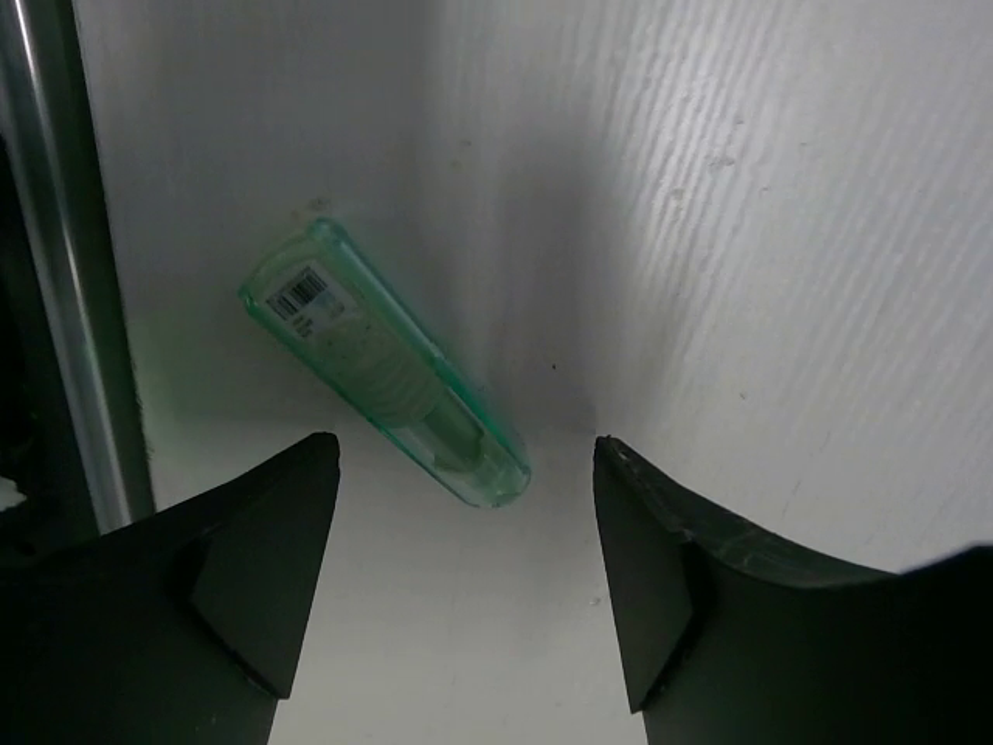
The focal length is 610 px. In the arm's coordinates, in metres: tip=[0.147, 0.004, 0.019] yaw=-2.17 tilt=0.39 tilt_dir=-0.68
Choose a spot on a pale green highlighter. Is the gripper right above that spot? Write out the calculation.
Pale green highlighter: pixel (380, 365)
Where the gripper would land: (463, 445)
Error right in the picture ≈ -0.018 m
Error up in the picture ≈ 0.023 m
Picture right, in the arm's axes = (cos(yaw), sin(yaw)) = (cos(-2.17), sin(-2.17)) = (-0.564, -0.826)
Picture up, in the arm's axes = (-sin(yaw), cos(yaw)) = (0.826, -0.564)
Move = error right × picture right + error up × picture up = -0.018 × (-0.564, -0.826) + 0.023 × (0.826, -0.564) = (0.029, 0.002) m
Goal = tip + move = (0.147, 0.004) + (0.029, 0.002) = (0.176, 0.006) m
Distance to move = √(0.029² + 0.002²) = 0.029 m
Lined up (within 0.02 m)? 0.029 ≥ 0.02, so no
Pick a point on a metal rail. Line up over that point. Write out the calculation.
Metal rail: pixel (62, 264)
Where the gripper would land: (463, 445)
Error right in the picture ≈ -0.090 m
Error up in the picture ≈ 0.044 m
Picture right, in the arm's axes = (cos(yaw), sin(yaw)) = (cos(-2.17), sin(-2.17)) = (-0.564, -0.826)
Picture up, in the arm's axes = (-sin(yaw), cos(yaw)) = (0.826, -0.564)
Move = error right × picture right + error up × picture up = -0.090 × (-0.564, -0.826) + 0.044 × (0.826, -0.564) = (0.087, 0.050) m
Goal = tip + move = (0.147, 0.004) + (0.087, 0.050) = (0.234, 0.054) m
Distance to move = √(0.087² + 0.050²) = 0.100 m
Lined up before the move (within 0.02 m)? 0.100 ≥ 0.02, so no
